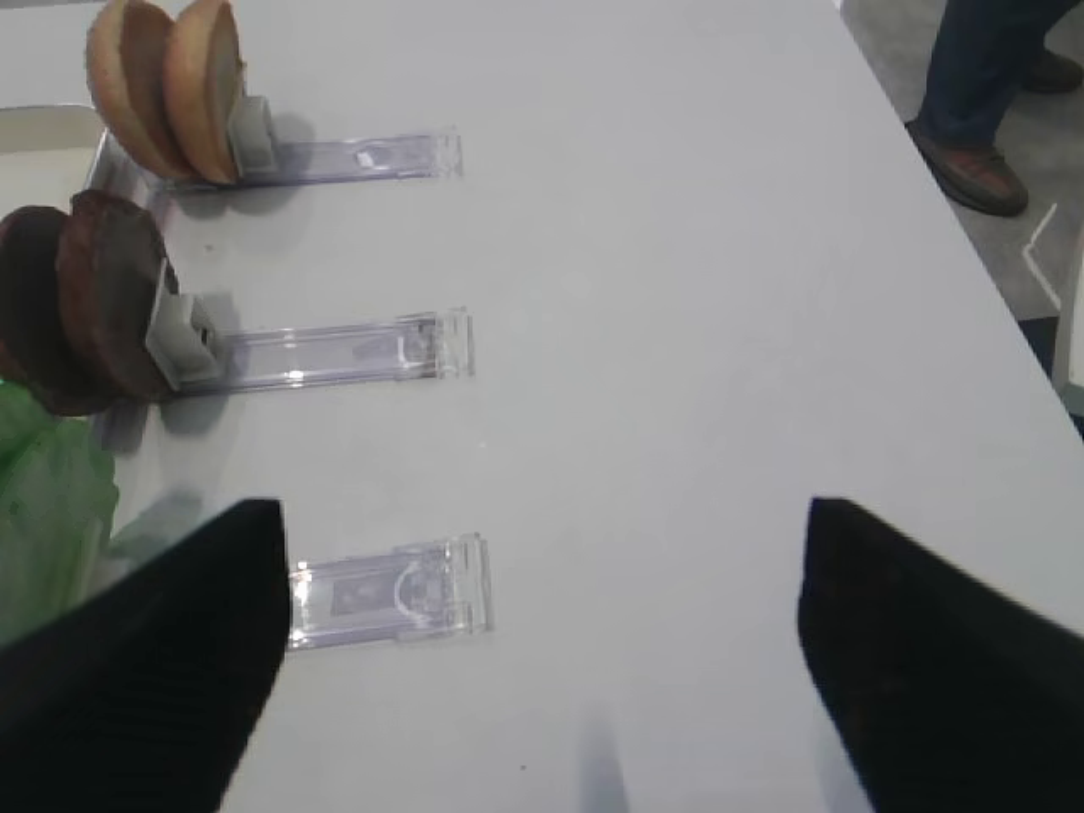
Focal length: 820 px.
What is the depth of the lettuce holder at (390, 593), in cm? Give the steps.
Real size ~ 3.2 cm
Edge pixels: (383, 554), (393, 638)
Size in the image = sqrt((393 - 383)**2 + (638 - 554)**2) = 85 px
Depth = focal length * real size / size in the image = 820 * 3.2 / 85 = 30.9 cm
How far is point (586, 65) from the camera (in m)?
0.52
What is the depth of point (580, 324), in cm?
39.5
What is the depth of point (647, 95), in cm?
50.8
